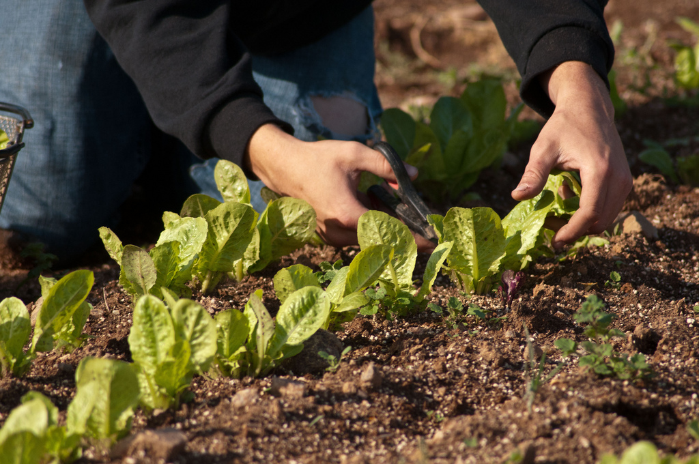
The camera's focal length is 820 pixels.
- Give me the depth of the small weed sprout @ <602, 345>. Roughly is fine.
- 70 centimetres.
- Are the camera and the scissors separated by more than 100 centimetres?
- No.
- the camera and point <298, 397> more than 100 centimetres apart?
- No.
